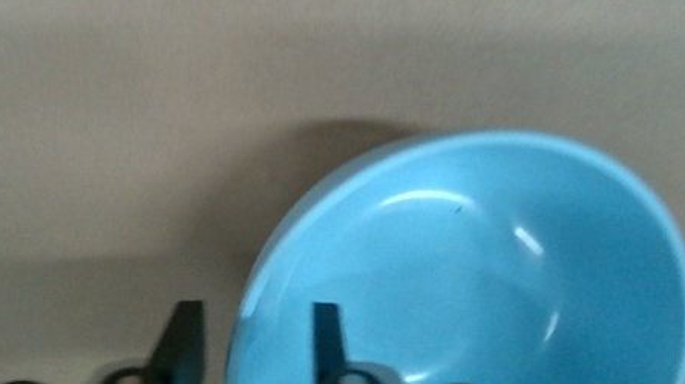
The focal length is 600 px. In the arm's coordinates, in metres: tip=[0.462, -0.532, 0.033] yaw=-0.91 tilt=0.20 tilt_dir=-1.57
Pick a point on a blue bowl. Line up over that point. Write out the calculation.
Blue bowl: at (488, 283)
Spot straight below the gripper: (255, 359)
Gap right in the image ≈ 0.080 m
Gap up in the image ≈ 0.005 m
Image right, in the arm's axes = (cos(yaw), sin(yaw)) = (cos(-0.91), sin(-0.91)) = (0.614, -0.790)
Image up, in the arm's axes = (-sin(yaw), cos(yaw)) = (0.790, 0.614)
Move = gap right × image right + gap up × image up = 0.080 × (0.614, -0.790) + 0.005 × (0.790, 0.614) = (0.053, -0.060) m
Target = tip + move = (0.462, -0.532) + (0.053, -0.060) = (0.515, -0.592) m
Distance to move = √(0.053² + (-0.060)²) = 0.080 m
Already lined up (within 0.02 m)? 0.080 ≥ 0.02, so no
